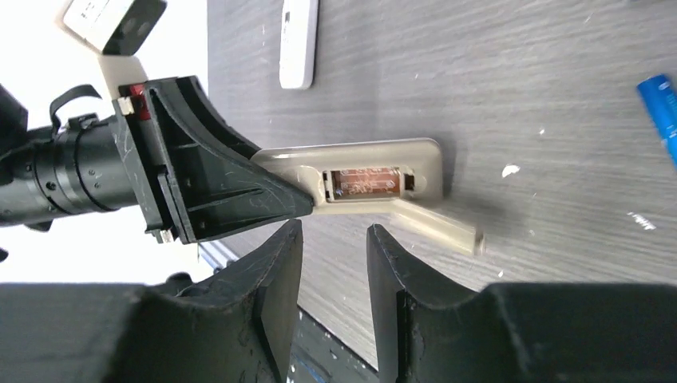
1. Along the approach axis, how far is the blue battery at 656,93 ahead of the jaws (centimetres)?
Around 3.8 centimetres to go.
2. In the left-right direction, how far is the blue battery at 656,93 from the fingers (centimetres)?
About 13.2 centimetres to the right, I think.
